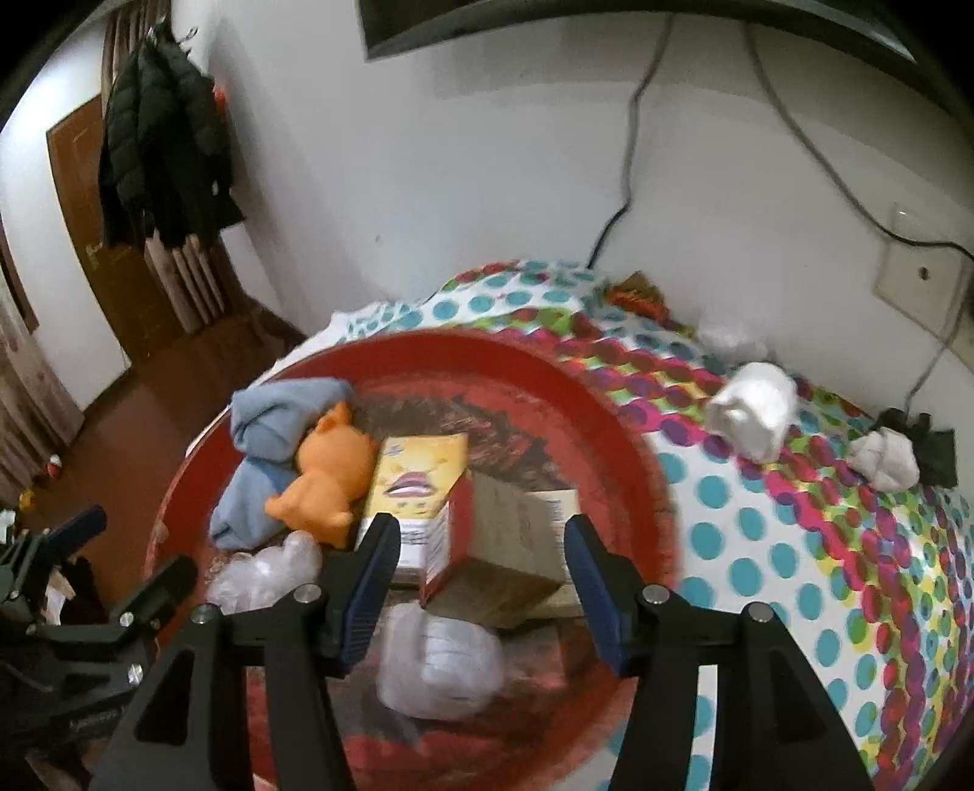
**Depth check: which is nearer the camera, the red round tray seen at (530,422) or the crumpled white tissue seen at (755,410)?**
crumpled white tissue

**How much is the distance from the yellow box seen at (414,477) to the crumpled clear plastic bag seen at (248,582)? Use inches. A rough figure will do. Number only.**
4

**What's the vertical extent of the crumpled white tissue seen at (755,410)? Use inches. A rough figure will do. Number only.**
2

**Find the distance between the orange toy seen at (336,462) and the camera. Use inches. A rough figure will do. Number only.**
8

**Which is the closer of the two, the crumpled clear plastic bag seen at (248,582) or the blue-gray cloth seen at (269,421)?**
crumpled clear plastic bag

